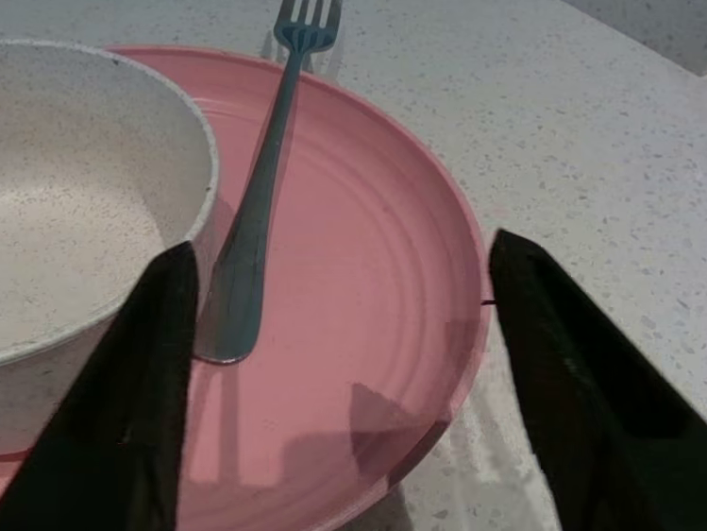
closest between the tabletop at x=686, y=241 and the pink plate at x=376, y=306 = pink plate
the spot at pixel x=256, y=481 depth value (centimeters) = 15.8
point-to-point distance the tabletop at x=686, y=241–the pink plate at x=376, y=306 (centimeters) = 14.6
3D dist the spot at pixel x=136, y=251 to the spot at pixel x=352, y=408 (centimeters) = 8.5
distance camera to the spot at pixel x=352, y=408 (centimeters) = 17.3
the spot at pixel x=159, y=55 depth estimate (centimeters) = 22.8
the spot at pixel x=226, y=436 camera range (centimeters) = 16.3
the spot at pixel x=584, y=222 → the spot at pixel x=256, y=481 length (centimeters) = 17.2
